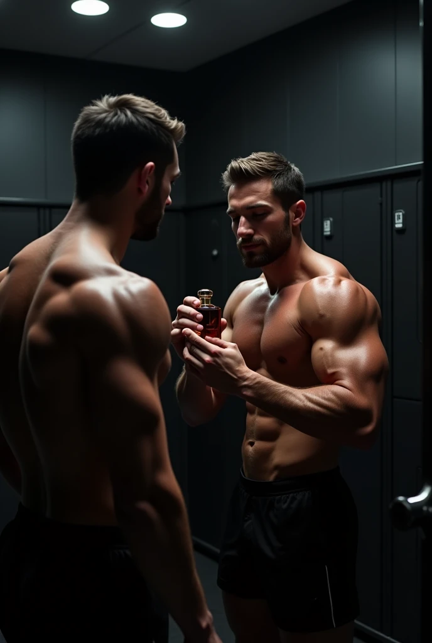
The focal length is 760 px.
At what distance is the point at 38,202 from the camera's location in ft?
13.1

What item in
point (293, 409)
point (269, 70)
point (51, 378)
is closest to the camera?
point (51, 378)

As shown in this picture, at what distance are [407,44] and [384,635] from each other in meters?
2.39

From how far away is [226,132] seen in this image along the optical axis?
405 cm

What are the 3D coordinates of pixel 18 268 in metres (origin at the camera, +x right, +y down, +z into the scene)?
(-0.39, -0.10, 1.48)

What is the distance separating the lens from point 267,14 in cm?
345

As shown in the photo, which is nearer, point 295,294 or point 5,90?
point 295,294

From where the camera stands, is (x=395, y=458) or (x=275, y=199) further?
(x=395, y=458)

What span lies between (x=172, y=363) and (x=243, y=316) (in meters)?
1.85

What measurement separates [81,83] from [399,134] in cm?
192

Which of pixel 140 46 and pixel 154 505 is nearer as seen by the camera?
pixel 154 505

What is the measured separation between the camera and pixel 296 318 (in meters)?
2.23

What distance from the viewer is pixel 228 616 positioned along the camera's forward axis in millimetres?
2252

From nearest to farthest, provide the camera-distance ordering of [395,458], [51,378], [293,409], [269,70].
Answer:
[51,378]
[293,409]
[395,458]
[269,70]

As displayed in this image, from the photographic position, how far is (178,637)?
3.24m

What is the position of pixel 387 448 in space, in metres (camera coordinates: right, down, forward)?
(0.70, 0.52, 3.07)

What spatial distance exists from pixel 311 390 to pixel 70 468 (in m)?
0.89

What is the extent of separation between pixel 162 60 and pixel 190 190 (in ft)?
2.39

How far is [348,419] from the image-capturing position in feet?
6.71

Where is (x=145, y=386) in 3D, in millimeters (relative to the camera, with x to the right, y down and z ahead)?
(-122, 112, 1305)

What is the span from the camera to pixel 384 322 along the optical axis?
3096 millimetres

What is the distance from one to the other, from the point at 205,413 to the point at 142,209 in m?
1.07

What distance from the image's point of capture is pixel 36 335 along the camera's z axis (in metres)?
1.32
